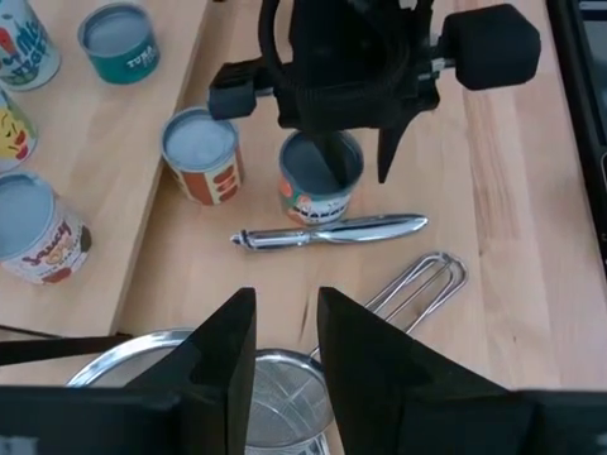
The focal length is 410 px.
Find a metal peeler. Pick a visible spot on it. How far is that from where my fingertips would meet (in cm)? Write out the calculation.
Where the fingertips would meet: at (284, 303), depth ~ 11.0 cm
Metal peeler: at (330, 234), depth ~ 34.1 cm
Forward = object depth - fingertip depth = 34.1 - 11.0 = 23.1 cm
Right of the fingertips ~ 6.0 cm
Down from the fingertips ~ -1.7 cm
Distance = sqrt(forward**2 + right**2 + down**2) = sqrt(23.1**2 + 6.0**2 + (-1.7)**2) = 23.9 cm
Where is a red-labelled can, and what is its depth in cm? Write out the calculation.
Pixel: (205, 159)
Edge pixels: (197, 108), (204, 204)
Apparent size = sqrt((204 - 197)**2 + (204 - 108)**2) = 96 px
Real size ~ 8.1 cm
Depth = focal length * real size / apparent size = 410 * 8.1 / 96 = 34.6 cm
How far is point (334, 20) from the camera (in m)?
0.198
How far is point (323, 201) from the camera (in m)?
0.310
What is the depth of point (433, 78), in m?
0.236
